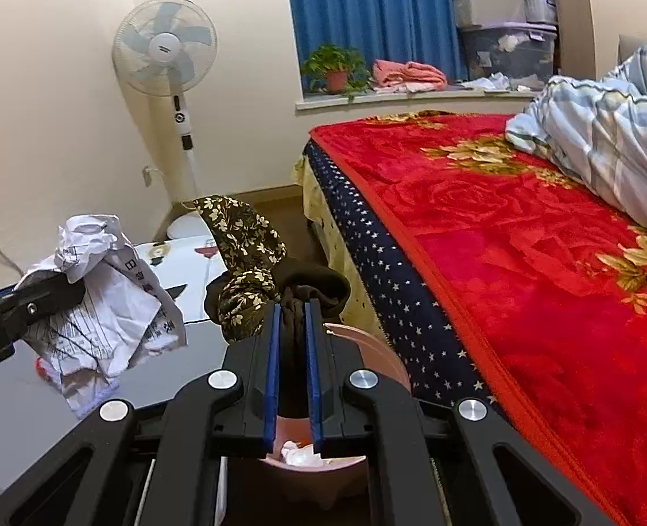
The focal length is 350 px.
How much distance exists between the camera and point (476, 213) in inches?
19.97

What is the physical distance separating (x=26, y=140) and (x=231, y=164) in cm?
119.4

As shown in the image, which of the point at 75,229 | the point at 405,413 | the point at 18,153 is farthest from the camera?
the point at 18,153

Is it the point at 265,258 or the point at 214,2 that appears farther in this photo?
the point at 214,2

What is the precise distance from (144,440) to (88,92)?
1248 millimetres

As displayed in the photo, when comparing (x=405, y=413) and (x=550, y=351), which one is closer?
(x=405, y=413)

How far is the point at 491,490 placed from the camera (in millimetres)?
49

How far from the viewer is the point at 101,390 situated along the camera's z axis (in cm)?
14.7

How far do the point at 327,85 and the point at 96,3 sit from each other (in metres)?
1.304

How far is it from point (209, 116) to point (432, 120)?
106.5 cm

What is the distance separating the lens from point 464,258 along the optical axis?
0.417m

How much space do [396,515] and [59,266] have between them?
0.174 meters

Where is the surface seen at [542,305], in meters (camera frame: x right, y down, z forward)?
(0.229, 0.049, 0.316)

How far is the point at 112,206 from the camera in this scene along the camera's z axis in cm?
106.8

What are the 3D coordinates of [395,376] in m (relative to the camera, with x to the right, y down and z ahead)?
(0.101, 0.159, 0.469)

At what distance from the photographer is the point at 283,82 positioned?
5.138 feet

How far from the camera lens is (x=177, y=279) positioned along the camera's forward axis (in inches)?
26.46

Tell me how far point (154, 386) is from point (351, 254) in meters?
0.401

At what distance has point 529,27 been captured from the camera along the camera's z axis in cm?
158.9

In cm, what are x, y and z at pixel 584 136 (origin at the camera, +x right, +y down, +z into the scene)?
(54.3, -23.6, 54.1)

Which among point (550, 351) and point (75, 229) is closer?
point (75, 229)

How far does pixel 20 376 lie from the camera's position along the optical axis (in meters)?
0.422

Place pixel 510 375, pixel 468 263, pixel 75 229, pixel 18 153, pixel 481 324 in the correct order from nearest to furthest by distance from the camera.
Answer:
pixel 75 229
pixel 510 375
pixel 481 324
pixel 468 263
pixel 18 153
